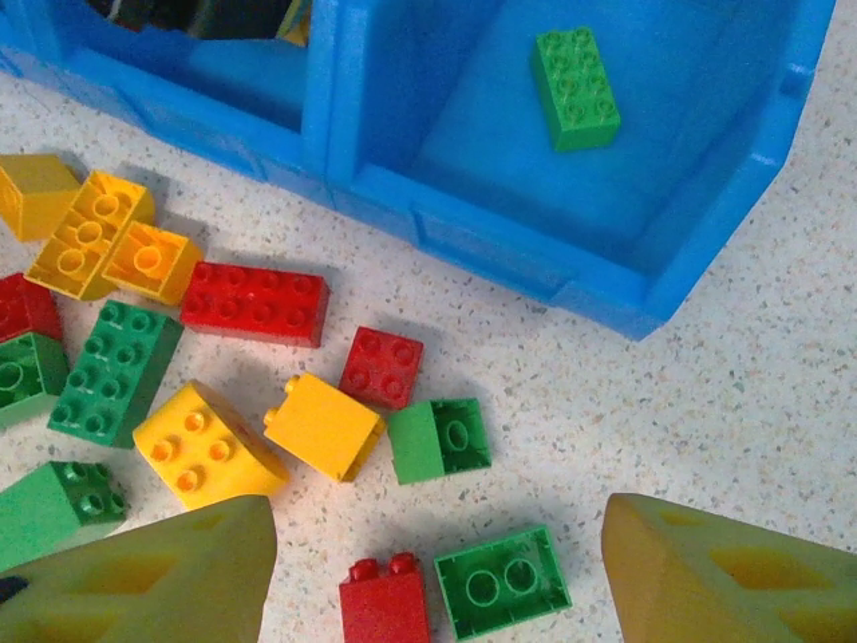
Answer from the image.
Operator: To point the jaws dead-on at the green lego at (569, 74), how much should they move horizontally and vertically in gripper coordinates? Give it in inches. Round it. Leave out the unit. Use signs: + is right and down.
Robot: (3, -3)
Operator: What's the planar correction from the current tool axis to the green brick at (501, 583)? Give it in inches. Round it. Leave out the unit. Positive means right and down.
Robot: (1, 4)
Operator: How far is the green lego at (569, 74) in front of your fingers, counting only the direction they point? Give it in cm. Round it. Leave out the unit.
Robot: 24
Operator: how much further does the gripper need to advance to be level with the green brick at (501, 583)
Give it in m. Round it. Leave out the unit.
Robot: 0.08
